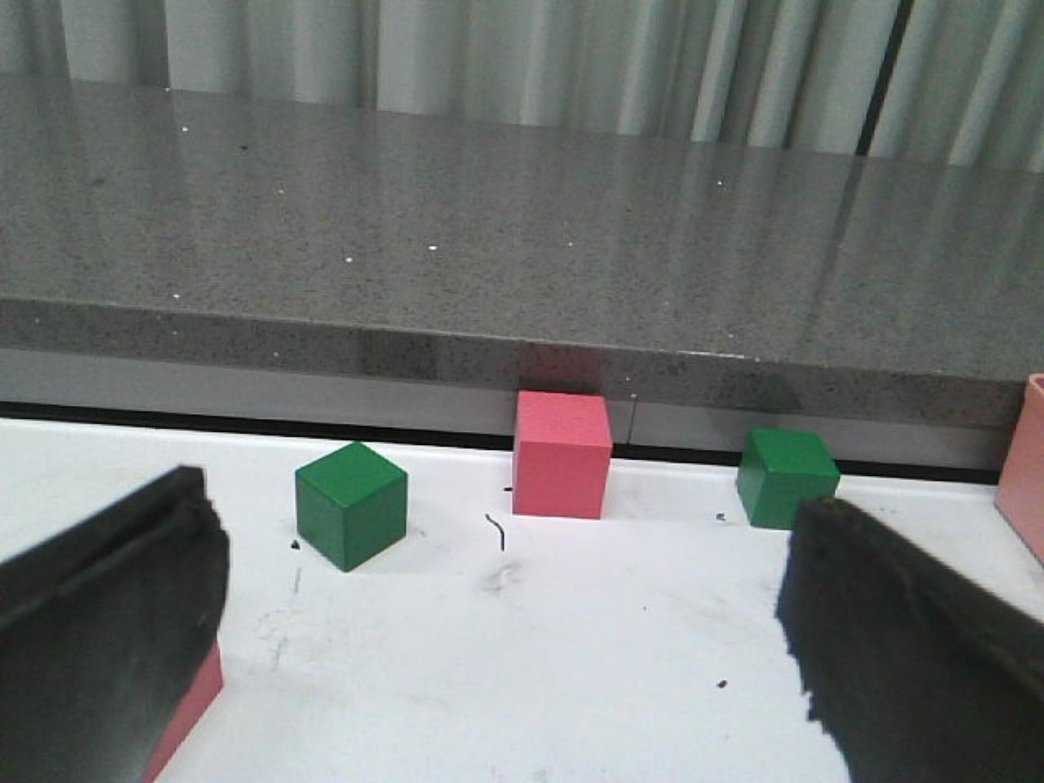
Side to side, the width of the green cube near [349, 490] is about 74 mm.
